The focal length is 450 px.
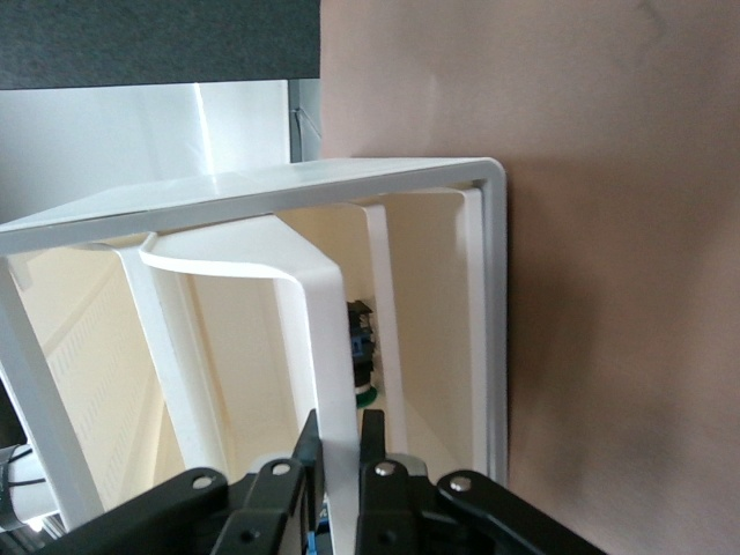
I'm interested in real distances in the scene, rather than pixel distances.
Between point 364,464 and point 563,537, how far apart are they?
0.053 m

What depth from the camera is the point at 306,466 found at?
4.96 inches

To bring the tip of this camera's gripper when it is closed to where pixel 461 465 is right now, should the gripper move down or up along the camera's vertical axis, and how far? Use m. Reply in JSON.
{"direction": "down", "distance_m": 0.093}

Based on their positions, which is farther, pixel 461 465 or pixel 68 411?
pixel 461 465

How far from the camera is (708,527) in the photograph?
20.2 cm

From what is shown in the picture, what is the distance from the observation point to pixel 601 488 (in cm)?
26.0

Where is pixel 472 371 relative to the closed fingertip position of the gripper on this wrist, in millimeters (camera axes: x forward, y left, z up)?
(166, -83, -4)

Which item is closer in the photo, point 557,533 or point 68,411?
point 557,533

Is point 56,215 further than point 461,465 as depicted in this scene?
No

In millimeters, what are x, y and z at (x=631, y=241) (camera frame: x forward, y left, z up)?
(213, -124, 20)

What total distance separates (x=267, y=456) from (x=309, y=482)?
0.899ft

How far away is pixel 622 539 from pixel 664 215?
18.4cm

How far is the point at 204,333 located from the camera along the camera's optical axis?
309mm

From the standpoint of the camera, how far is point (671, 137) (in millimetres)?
187

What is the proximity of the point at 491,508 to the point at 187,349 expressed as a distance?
0.219 metres

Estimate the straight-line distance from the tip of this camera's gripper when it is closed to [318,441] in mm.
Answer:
29

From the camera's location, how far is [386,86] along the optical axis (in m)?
0.445

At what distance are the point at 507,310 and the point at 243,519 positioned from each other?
0.851ft

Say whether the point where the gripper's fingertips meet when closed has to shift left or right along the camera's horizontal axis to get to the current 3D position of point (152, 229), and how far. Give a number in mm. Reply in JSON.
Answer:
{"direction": "left", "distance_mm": 99}

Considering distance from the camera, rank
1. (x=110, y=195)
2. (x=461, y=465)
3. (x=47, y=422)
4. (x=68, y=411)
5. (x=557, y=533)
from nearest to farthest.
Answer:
(x=557, y=533), (x=47, y=422), (x=68, y=411), (x=110, y=195), (x=461, y=465)

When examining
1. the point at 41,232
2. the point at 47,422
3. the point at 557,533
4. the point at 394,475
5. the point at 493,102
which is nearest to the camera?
the point at 557,533

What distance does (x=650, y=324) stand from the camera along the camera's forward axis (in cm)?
21.2

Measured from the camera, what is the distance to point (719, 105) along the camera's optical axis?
16.8 cm

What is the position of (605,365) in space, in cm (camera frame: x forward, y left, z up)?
(24.2, -12.6, -4.5)

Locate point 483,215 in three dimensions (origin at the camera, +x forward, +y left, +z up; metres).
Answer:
(0.294, -0.072, 0.044)

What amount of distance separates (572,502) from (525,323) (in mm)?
118

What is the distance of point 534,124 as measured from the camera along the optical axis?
26.1cm
